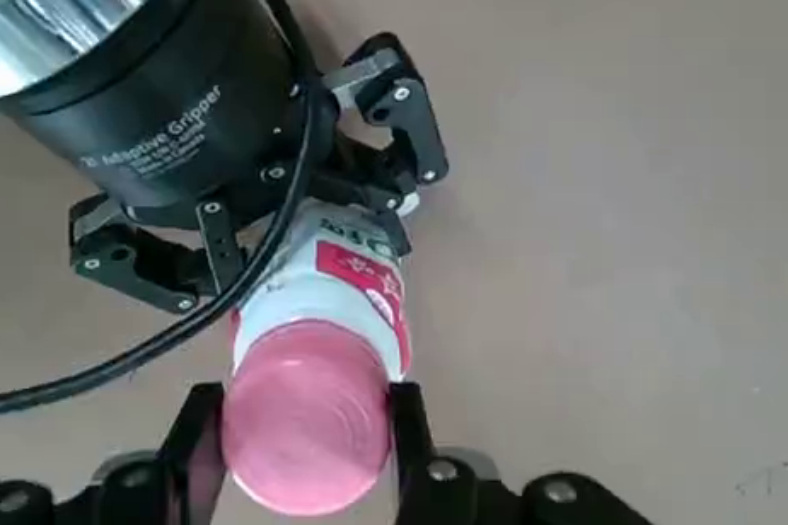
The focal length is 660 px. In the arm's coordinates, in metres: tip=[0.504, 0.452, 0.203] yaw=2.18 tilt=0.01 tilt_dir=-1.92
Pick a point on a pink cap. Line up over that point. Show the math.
Pink cap: at (301, 433)
Where the gripper would land: (310, 409)
Error right in the picture ≈ -0.002 m
Error up in the picture ≈ -0.001 m
Picture right, in the arm's axes = (cos(yaw), sin(yaw)) = (cos(2.18), sin(2.18)) = (-0.572, 0.820)
Picture up, in the arm's axes = (-sin(yaw), cos(yaw)) = (-0.820, -0.572)
Move = error right * picture right + error up * picture up = -0.002 * (-0.572, 0.820) + (-0.001) * (-0.820, -0.572) = (0.002, -0.001) m
Goal = tip + move = (0.504, 0.452) + (0.002, -0.001) = (0.506, 0.451) m
Distance to move = sqrt(0.002^2 + (-0.001)^2) = 0.002 m
Lined up before moving (within 0.02 m)? 0.002 < 0.02, so yes
